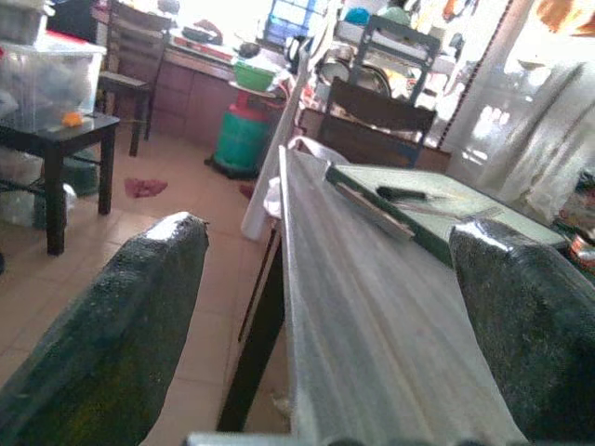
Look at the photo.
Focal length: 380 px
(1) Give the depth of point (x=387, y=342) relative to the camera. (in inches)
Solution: 11.1 inches
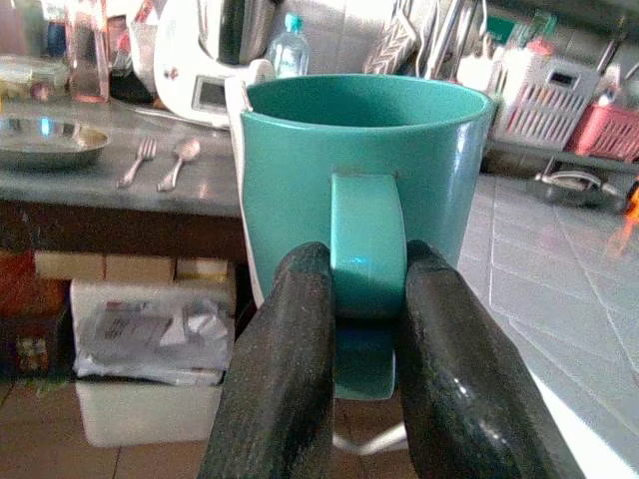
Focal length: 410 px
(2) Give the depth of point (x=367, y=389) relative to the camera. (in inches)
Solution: 3.5 inches
